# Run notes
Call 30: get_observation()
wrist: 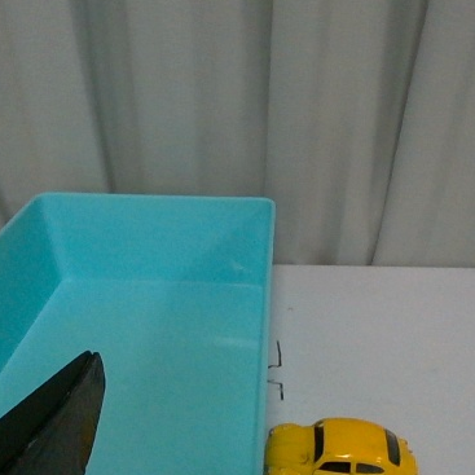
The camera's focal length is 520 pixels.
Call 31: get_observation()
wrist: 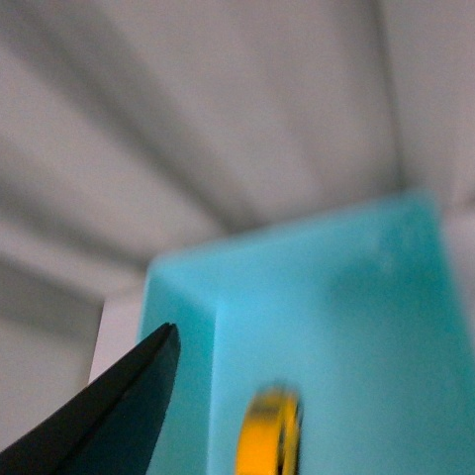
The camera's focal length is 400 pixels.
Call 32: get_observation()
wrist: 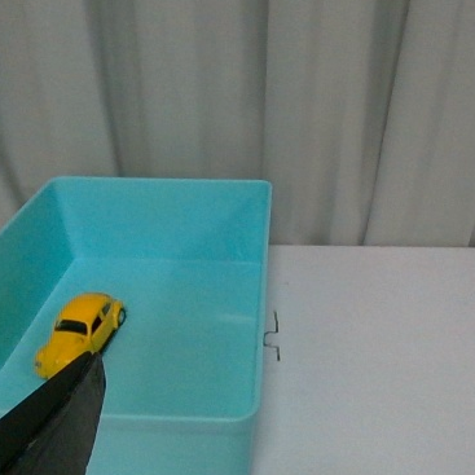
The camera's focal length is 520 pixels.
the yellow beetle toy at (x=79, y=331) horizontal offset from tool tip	0.15 m to the left.
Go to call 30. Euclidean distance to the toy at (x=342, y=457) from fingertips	0.26 m.
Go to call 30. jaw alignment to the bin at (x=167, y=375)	0.09 m to the left / 0.25 m down.
